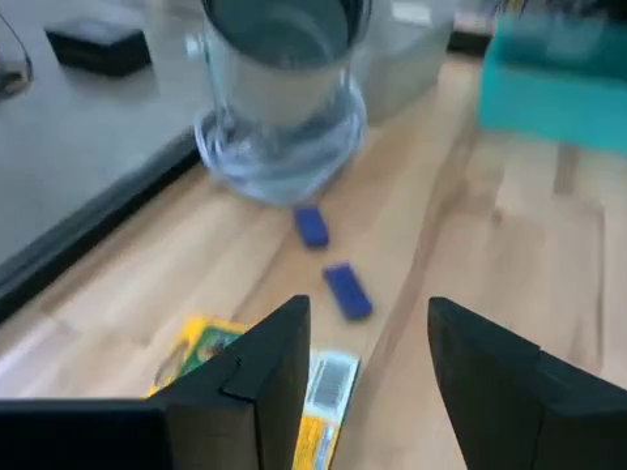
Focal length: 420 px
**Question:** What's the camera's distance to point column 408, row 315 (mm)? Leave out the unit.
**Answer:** 279

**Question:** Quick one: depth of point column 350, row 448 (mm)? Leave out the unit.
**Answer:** 219

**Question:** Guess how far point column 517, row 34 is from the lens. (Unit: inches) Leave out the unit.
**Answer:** 20.7

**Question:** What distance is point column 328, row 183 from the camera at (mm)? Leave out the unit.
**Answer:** 398

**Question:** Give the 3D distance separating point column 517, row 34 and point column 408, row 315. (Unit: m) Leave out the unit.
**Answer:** 0.443

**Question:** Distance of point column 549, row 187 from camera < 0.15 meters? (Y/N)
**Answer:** N

